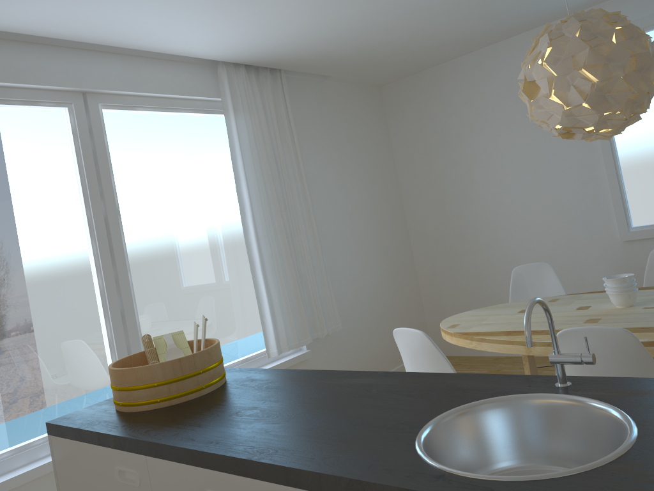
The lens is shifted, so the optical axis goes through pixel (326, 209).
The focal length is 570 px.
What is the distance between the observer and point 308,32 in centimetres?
373

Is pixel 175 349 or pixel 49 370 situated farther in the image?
pixel 49 370

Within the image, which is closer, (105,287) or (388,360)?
(105,287)

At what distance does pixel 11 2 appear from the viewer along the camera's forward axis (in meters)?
2.61

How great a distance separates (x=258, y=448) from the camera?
1.26 m

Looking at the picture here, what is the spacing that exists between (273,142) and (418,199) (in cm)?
182

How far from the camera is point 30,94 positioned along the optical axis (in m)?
3.09

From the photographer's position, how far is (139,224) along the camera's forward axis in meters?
3.49

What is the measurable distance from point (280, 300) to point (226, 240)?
0.57m

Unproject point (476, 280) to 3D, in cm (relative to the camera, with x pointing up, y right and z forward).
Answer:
(-64, 136, 516)

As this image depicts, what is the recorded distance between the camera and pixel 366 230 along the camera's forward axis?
199 inches

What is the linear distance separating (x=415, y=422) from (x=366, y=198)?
3.95 meters

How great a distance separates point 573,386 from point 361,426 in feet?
1.59

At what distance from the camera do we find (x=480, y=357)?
5.16 metres

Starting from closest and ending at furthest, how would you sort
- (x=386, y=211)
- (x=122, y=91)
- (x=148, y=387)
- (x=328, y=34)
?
(x=148, y=387) < (x=122, y=91) < (x=328, y=34) < (x=386, y=211)

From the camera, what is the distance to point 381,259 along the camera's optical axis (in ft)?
16.9

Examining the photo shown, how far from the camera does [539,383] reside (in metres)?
1.34

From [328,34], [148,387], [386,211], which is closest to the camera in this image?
[148,387]

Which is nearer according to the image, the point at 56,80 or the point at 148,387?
the point at 148,387

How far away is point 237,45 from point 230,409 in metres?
2.70

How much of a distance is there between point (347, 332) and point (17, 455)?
254 centimetres

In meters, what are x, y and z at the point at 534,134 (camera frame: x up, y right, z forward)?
(0.62, 1.73, 4.70)

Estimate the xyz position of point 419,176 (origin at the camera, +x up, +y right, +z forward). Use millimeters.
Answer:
(318, 889, 5446)
